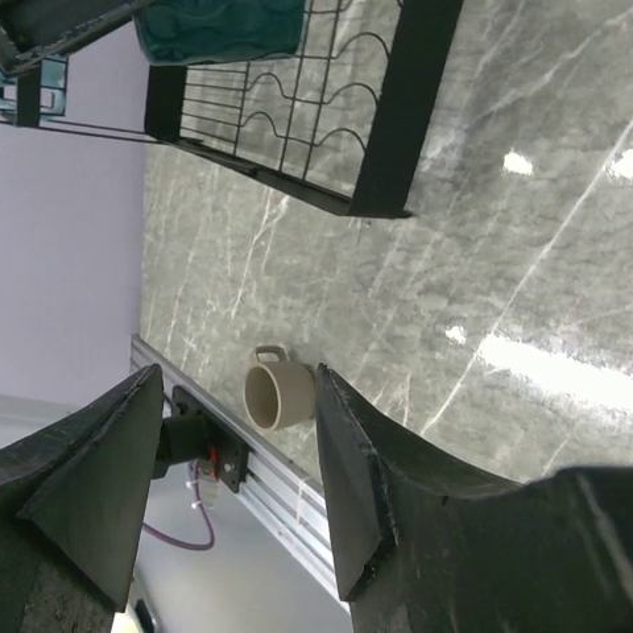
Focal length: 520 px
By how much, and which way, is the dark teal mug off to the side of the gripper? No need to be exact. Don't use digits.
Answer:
left: three centimetres
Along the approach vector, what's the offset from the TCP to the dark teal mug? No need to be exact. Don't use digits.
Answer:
nineteen centimetres
